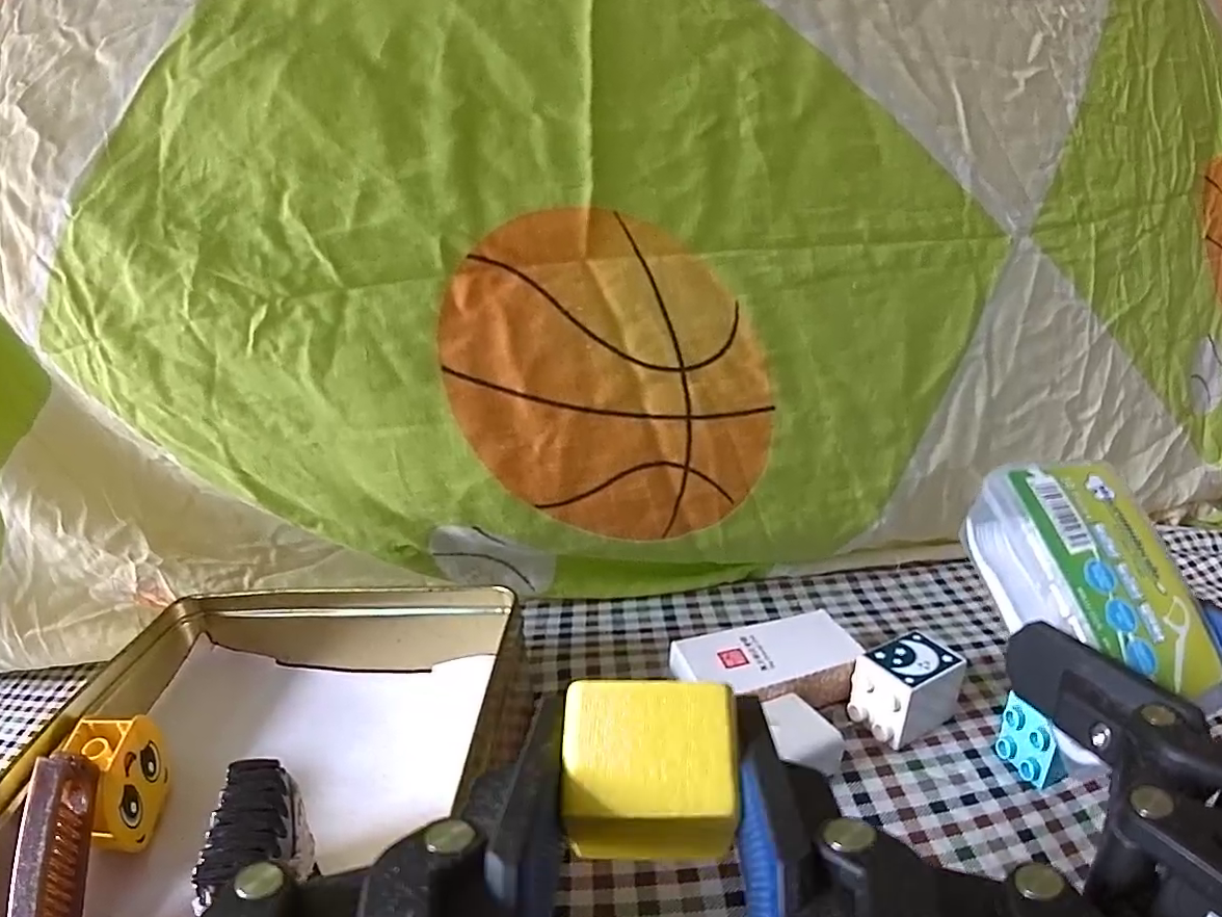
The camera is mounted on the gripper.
the yellow block at (646, 747) width (real) (mm):
27
the yellow block at (646, 747) distance to camera (mm):
98
